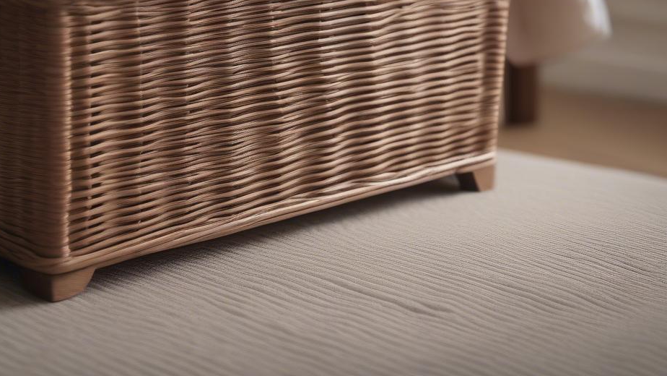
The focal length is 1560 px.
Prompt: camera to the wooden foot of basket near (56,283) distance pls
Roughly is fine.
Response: Somewhere near 207 cm.

